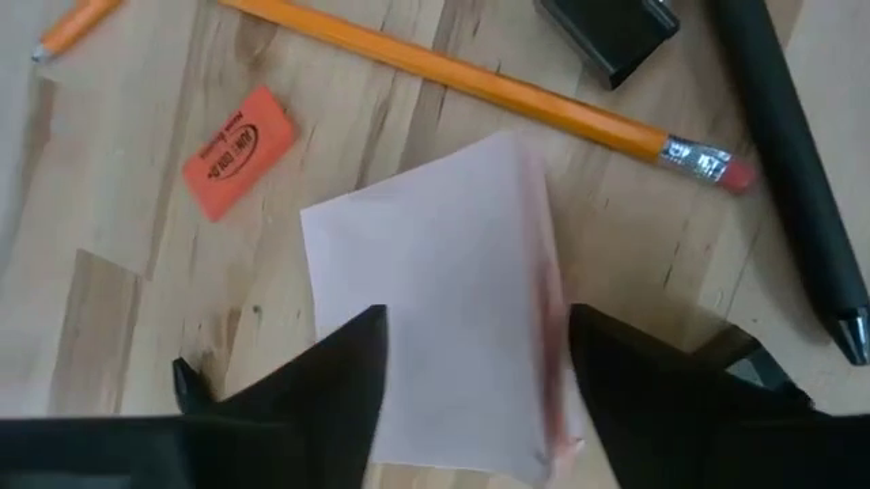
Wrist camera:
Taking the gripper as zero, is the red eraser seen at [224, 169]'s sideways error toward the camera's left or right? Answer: left
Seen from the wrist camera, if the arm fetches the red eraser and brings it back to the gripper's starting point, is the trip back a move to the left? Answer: no
